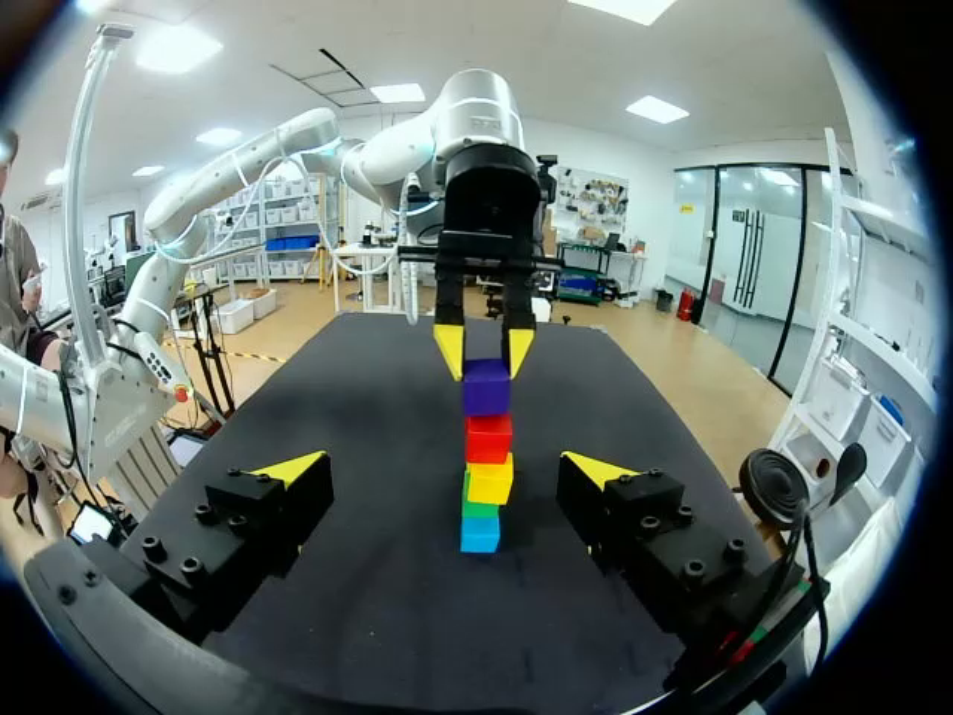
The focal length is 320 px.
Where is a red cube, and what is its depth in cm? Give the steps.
Position in the image: (487, 432)
Endpoints: (466, 438), (511, 438)
Span in the image = 511 - 466 = 45 px
Actual span ≈ 3.1 cm
Depth = focal length · actual span / span in the image = 320 · 3.1 / 45 = 22.0 cm
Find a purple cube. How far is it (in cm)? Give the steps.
Position in the image: (484, 376)
Endpoints: (463, 388), (510, 388)
Span in the image = 510 - 463 = 47 px
Actual span ≈ 3.1 cm
Depth = focal length · actual span / span in the image = 320 · 3.1 / 47 = 21.1 cm
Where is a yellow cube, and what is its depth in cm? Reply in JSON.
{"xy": [492, 480], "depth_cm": 20.8}
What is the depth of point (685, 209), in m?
3.534
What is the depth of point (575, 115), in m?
3.196
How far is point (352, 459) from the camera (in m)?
0.325
